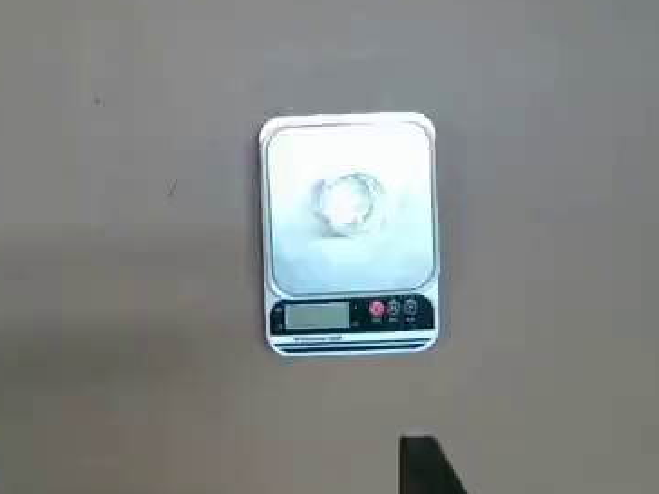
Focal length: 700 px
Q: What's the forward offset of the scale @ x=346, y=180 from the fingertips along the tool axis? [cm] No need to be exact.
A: Close to 42 cm.
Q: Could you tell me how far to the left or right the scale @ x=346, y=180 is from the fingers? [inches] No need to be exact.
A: My estimate is 4 in right.
